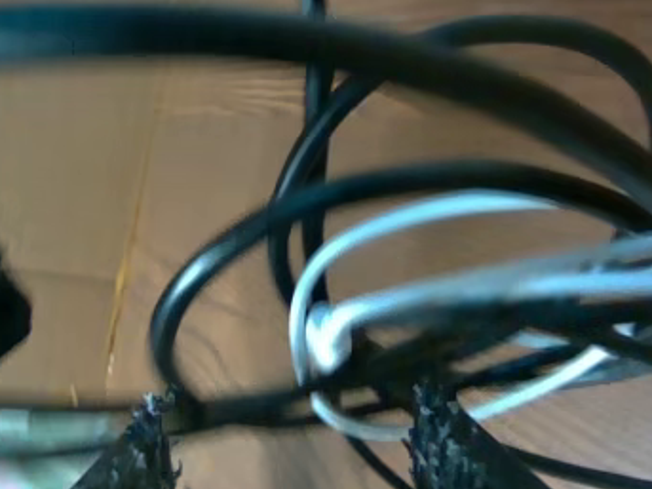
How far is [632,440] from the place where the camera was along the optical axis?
25.7cm

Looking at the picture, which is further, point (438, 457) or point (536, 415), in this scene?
point (536, 415)

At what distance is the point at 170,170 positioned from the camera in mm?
781

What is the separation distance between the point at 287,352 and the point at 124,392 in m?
0.457

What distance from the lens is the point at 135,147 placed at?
871mm

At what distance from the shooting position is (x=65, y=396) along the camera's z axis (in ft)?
2.986

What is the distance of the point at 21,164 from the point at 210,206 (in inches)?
12.81

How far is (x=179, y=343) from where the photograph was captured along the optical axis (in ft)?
2.229

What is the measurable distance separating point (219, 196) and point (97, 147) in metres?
0.311

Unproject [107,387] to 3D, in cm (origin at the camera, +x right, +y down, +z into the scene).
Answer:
(-33.3, 21.6, 91.2)

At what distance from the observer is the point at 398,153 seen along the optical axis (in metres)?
0.401

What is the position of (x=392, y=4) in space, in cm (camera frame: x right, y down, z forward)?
(4.4, -16.4, 42.3)

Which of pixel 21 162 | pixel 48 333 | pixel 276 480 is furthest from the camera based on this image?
pixel 48 333

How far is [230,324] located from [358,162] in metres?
0.223

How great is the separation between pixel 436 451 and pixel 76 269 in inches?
34.24

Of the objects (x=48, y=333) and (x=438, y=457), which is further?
(x=48, y=333)

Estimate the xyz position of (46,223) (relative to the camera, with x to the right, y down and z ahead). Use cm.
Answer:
(-39.2, -2.9, 83.1)

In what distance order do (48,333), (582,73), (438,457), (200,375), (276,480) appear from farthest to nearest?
(48,333) → (200,375) → (276,480) → (582,73) → (438,457)

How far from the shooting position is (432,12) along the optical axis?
38.8 centimetres

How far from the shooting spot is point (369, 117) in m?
0.429

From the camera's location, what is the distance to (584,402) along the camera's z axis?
0.276 metres

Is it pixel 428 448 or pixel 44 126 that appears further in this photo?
pixel 44 126

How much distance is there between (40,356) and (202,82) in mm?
476
